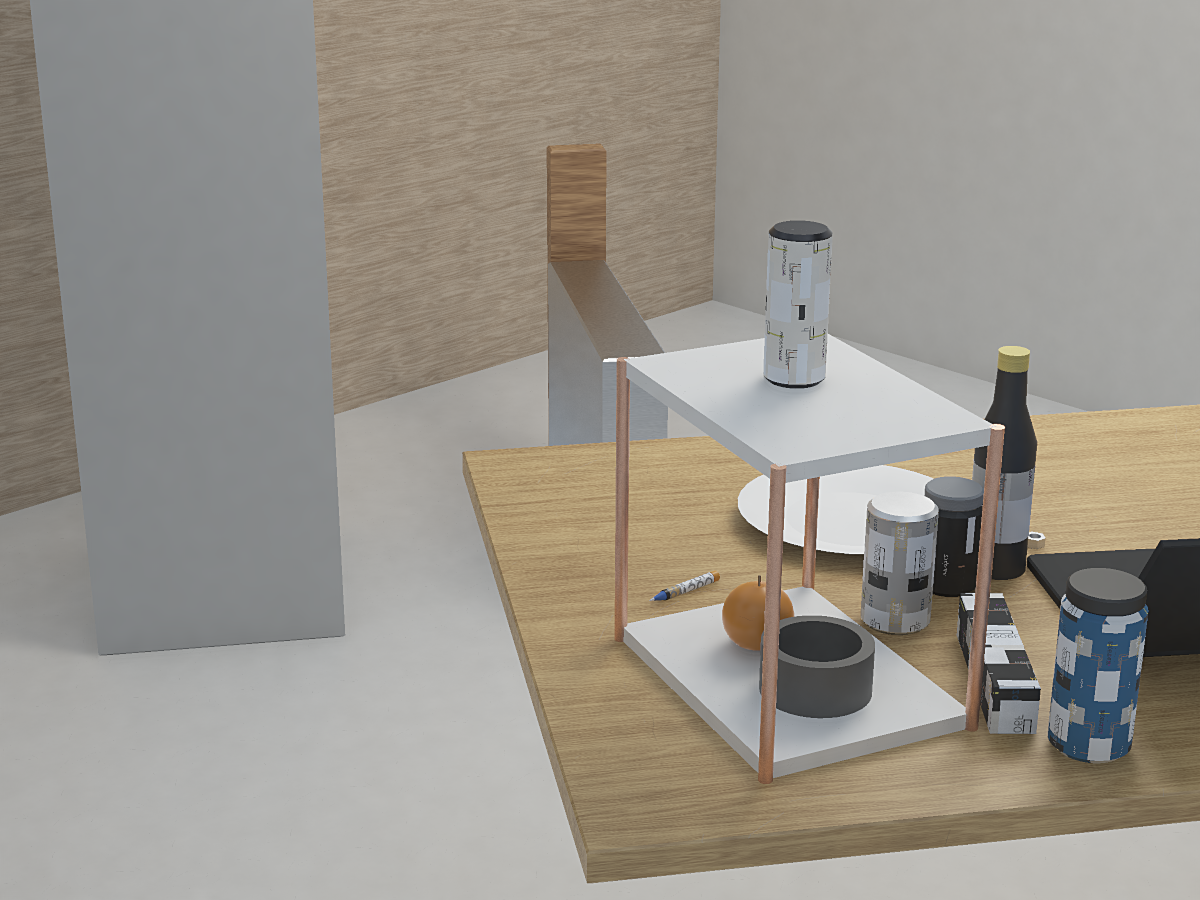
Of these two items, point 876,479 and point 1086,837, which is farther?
point 1086,837

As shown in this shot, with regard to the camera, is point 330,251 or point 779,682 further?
point 330,251

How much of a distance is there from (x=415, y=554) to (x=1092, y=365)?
172.5cm

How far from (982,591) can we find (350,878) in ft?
4.727

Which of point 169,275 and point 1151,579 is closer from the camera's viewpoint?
point 1151,579

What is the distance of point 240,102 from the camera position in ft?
10.076

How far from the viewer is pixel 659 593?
1.863 metres

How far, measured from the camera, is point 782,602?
1.717 meters

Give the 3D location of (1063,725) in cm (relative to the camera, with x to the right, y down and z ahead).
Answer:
(38.3, 22.8, 158.7)

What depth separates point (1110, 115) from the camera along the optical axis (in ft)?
14.081

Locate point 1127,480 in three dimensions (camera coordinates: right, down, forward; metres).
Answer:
(0.592, 0.034, 2.154)

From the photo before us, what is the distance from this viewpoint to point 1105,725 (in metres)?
1.570

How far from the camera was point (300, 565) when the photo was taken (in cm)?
338.6

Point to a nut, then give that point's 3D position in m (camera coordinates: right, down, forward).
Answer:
[1036,540], at (0.450, 0.093, 1.978)

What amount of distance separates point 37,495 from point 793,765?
2770 millimetres

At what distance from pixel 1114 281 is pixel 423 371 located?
163.9cm

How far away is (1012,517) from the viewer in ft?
6.197

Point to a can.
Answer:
[899, 562]

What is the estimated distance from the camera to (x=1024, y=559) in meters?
1.920
